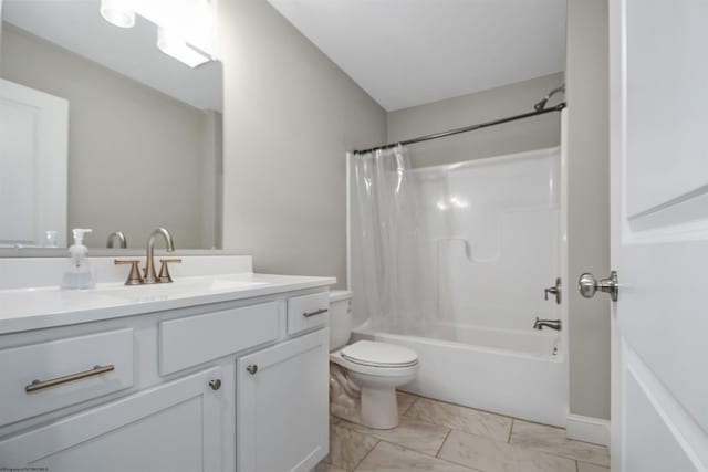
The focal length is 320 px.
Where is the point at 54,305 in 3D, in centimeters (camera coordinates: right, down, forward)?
(-64, 15, 68)

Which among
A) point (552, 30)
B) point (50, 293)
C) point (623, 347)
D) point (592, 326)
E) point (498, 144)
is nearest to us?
point (623, 347)

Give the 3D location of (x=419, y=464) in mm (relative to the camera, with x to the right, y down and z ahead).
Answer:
(292, 1016, 1403)

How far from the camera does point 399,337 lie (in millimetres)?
2100

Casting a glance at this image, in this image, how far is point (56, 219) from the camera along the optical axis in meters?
1.05

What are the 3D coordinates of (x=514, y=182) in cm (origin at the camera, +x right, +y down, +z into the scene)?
(125, -41, 245)

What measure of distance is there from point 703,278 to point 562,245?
1.68 meters

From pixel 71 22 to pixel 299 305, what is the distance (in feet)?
4.17

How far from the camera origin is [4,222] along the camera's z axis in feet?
3.13

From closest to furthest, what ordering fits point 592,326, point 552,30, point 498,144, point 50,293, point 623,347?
point 623,347 → point 50,293 → point 592,326 → point 552,30 → point 498,144

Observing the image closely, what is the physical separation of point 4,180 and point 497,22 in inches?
96.9

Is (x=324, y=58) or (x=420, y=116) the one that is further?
(x=420, y=116)

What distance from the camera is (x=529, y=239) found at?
94.3 inches

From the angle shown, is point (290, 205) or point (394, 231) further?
point (394, 231)

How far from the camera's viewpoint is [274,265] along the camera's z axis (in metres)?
1.84

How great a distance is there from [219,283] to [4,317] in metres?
0.77

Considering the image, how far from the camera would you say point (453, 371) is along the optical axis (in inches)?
75.6

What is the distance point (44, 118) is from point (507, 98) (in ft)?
9.69

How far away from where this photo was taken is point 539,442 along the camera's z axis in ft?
5.08

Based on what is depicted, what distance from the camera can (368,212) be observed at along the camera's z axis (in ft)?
8.09

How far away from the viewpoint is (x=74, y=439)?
61 cm

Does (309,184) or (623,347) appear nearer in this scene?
(623,347)

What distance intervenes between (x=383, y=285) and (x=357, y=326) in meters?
0.36
